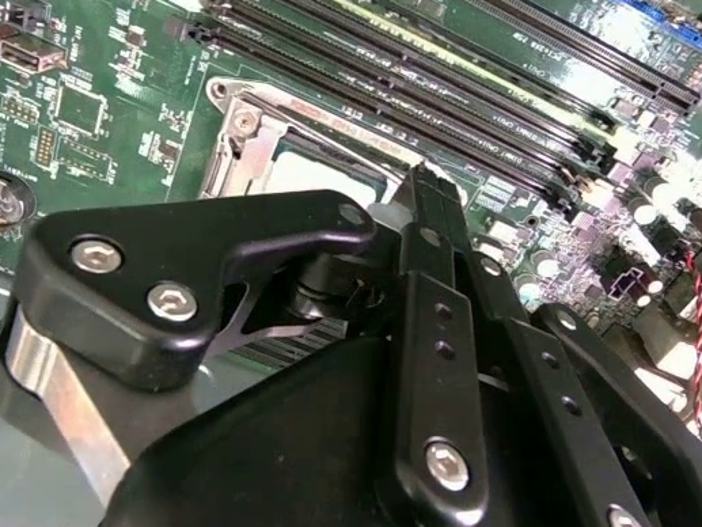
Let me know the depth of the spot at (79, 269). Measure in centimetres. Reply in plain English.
Seen from the camera, the spot at (79, 269) lies at a depth of 7.2cm.

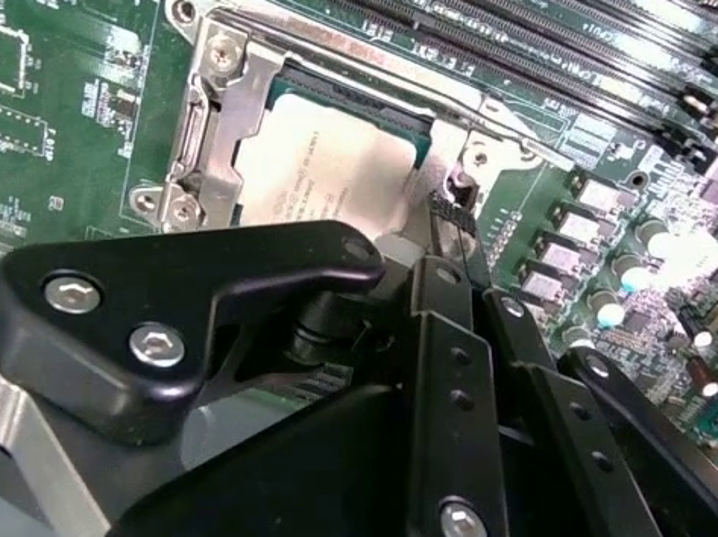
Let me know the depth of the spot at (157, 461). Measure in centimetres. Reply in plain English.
Seen from the camera, the spot at (157, 461) lies at a depth of 7.2cm.

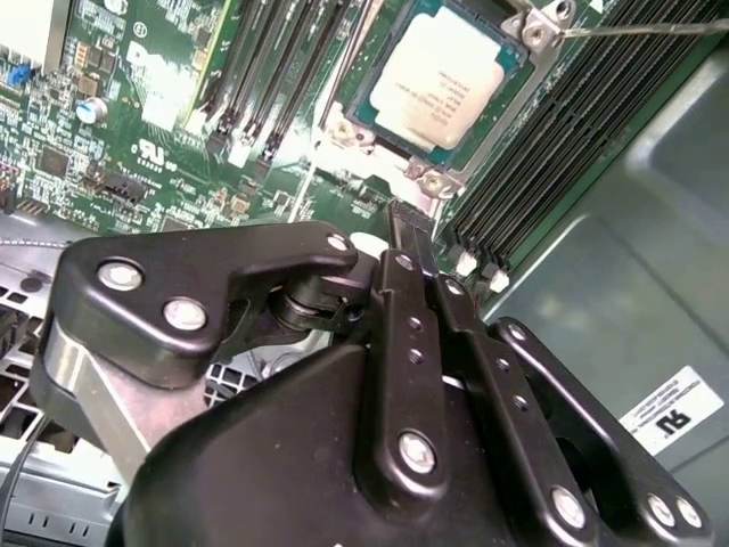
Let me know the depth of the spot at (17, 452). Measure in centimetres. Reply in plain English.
Seen from the camera, the spot at (17, 452) lies at a depth of 19.3cm.

